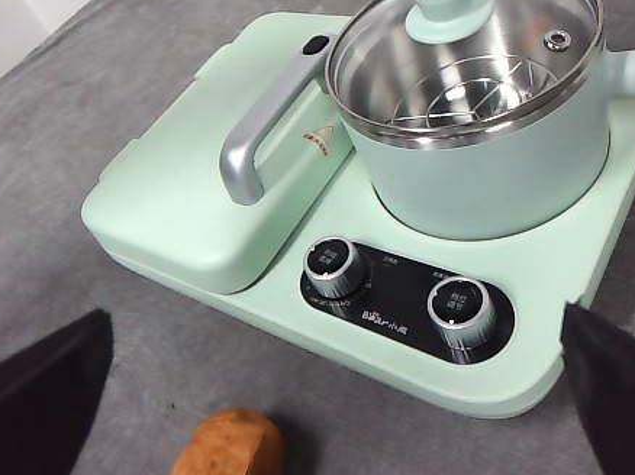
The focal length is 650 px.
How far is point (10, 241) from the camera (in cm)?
63.2
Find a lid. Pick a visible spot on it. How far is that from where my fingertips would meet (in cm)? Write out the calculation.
Where the fingertips would meet: at (341, 328), depth: about 12.3 cm
Lid: at (471, 49), depth: about 35.8 cm
Ahead = object depth - fingertip depth = 35.8 - 12.3 = 23.5 cm
Right of the fingertips: about 7.3 cm
Down from the fingertips: about -9.6 cm
Distance = sqrt(ahead^2 + right^2 + down^2) = sqrt(23.5^2 + 7.3^2 + (-9.6)^2) = 26.4 cm
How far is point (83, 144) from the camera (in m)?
0.709
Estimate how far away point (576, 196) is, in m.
0.375
